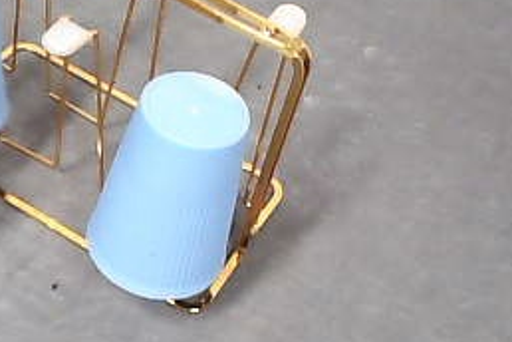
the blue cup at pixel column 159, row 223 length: 125 millimeters
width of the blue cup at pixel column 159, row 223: 67 millimeters
